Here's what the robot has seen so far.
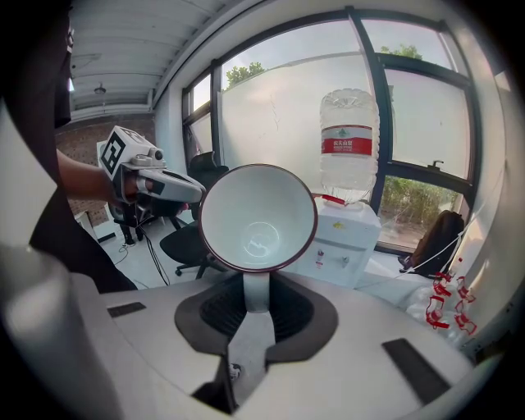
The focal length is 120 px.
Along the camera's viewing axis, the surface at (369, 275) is 64 centimetres out.
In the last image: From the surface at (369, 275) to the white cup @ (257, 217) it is 104 centimetres.
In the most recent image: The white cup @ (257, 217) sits 10 centimetres from the camera.
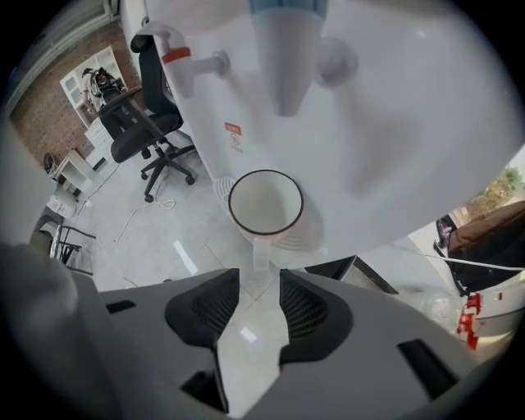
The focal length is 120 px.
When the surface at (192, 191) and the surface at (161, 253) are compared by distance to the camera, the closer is the surface at (161, 253).
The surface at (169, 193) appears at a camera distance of 88 centimetres.
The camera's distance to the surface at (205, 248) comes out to 68 centimetres.
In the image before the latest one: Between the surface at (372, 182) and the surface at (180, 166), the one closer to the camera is the surface at (372, 182).
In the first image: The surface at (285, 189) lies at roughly 10 centimetres from the camera.
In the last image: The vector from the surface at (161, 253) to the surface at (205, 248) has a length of 36 centimetres.
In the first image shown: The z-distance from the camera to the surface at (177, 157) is 181 centimetres.
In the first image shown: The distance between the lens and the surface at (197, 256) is 80 centimetres.
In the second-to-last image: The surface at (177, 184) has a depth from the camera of 15 centimetres.
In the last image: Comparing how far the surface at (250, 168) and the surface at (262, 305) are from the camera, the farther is the surface at (262, 305).
